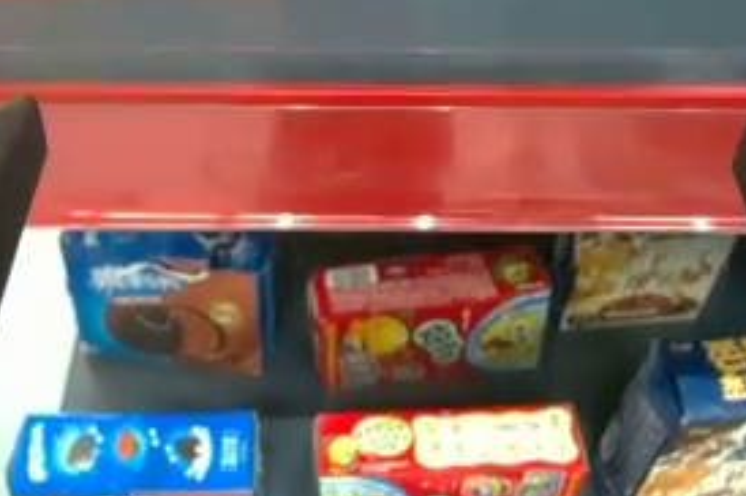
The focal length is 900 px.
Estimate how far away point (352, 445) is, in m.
0.488
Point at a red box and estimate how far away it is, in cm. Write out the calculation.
Pixel: (442, 472)
Opposite edges: (320, 477), (589, 466)
Span in pixels = √((589 - 320)² + (477 - 466)²) = 269 px
Physical span ≈ 14.6 cm
Distance = focal length · physical span / span in pixels = 900 · 14.6 / 269 = 48.8 cm
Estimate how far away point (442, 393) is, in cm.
59.2
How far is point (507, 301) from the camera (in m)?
0.548
